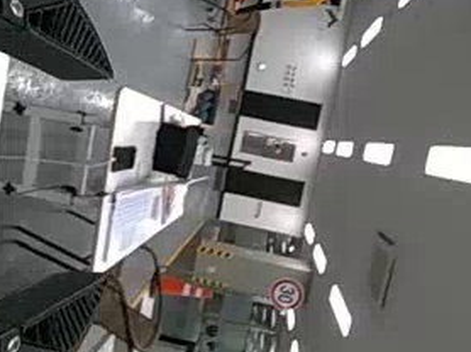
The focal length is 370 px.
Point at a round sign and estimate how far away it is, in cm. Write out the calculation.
Location: (288, 290)
Opposite edges: (270, 293), (304, 293)
Span in pixels = 304 - 270 = 34 px
Actual span: about 48.3 cm
Distance = focal length * actual span / span in pixels = 370 * 48.3 / 34 = 525.6 cm
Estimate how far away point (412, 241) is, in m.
3.55
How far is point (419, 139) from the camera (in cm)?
386.2
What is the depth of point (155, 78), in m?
3.43
